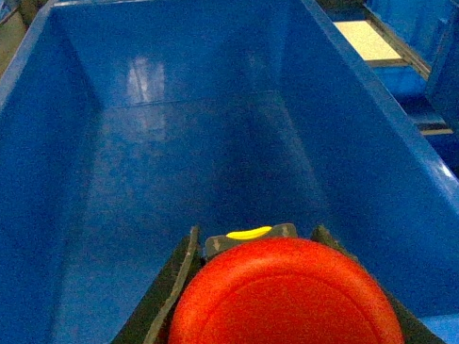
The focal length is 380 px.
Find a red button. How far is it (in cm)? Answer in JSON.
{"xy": [287, 316], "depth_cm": 6.1}
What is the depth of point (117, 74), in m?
0.583
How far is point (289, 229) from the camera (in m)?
0.100
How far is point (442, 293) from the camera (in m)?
0.256
